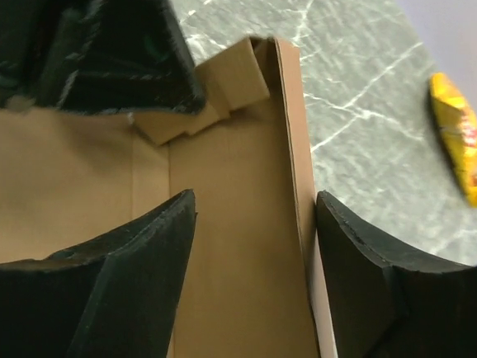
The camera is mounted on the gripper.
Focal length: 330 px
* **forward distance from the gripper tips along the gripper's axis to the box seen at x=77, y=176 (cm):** 3.3
